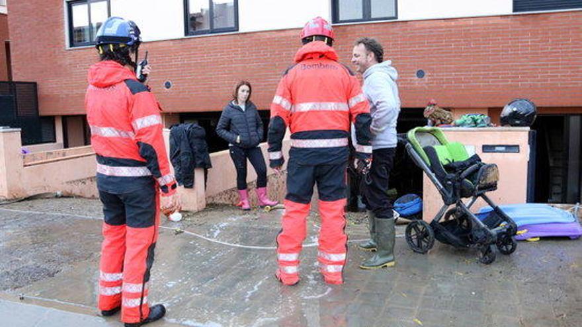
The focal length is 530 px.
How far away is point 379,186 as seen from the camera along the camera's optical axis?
4.86 m

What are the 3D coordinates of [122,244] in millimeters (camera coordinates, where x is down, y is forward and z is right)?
(604, 4004, -1260)

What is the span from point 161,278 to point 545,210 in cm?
406

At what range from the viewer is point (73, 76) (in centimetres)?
1376

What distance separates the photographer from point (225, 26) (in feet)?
38.8

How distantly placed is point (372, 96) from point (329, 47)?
24.8 inches

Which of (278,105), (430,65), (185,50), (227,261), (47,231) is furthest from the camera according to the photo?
(185,50)

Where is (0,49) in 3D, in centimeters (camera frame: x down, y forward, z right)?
(-406, 1909, -1038)

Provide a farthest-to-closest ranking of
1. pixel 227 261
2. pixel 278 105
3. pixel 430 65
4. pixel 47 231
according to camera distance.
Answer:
pixel 430 65 > pixel 47 231 > pixel 227 261 > pixel 278 105

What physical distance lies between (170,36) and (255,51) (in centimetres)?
229

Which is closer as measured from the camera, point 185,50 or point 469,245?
point 469,245

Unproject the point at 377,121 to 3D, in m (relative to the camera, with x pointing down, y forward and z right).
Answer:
(-0.37, 4.75, 0.77)

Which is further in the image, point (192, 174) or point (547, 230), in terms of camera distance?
point (192, 174)

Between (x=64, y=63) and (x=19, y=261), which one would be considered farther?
(x=64, y=63)

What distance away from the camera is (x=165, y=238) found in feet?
20.2

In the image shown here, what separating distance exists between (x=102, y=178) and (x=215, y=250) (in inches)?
79.1

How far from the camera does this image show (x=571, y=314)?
12.5 ft

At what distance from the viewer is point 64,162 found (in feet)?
31.3

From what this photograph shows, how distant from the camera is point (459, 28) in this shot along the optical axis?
31.4 ft

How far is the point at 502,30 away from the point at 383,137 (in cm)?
574

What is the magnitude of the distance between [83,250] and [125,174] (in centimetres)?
237

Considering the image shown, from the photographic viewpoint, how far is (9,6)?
14.6m

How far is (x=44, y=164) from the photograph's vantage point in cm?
909
